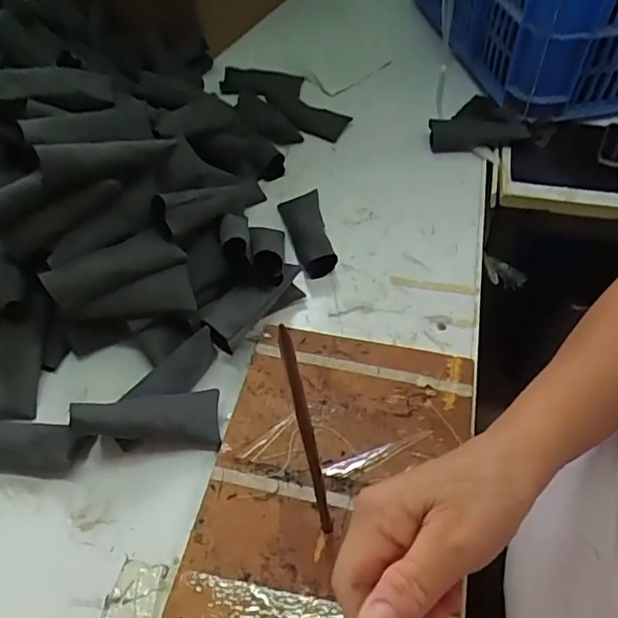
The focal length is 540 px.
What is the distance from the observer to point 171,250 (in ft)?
1.448

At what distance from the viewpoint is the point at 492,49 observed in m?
0.627

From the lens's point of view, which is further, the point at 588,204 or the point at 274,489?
the point at 588,204

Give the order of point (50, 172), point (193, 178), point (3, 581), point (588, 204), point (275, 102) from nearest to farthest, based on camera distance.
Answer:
point (3, 581)
point (50, 172)
point (193, 178)
point (588, 204)
point (275, 102)

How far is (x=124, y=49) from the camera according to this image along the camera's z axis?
2.257 feet

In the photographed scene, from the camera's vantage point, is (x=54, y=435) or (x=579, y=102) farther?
(x=579, y=102)

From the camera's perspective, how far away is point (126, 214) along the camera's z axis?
0.437 metres

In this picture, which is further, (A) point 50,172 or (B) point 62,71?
(B) point 62,71

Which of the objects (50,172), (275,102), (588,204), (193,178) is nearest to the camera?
(50,172)

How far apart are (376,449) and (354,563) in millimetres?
154

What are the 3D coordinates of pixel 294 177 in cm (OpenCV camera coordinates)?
(-1.6, -14.4, 58.9)

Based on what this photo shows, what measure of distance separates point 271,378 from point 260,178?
25.1 centimetres

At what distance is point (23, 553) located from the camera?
368 mm

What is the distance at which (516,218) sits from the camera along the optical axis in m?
0.571

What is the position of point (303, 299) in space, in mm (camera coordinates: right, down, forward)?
(-5, -8, 484)

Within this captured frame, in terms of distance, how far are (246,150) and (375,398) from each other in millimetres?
297

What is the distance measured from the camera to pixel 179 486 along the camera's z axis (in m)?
0.394

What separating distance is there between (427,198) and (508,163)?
104 millimetres

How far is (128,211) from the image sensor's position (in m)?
0.437

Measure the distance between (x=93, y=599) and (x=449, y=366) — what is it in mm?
301

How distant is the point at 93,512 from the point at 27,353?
15.0cm

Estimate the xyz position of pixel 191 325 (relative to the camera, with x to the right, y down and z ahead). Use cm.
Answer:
(-9.8, 1.4, 44.8)

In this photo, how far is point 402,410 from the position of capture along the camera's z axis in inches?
16.03
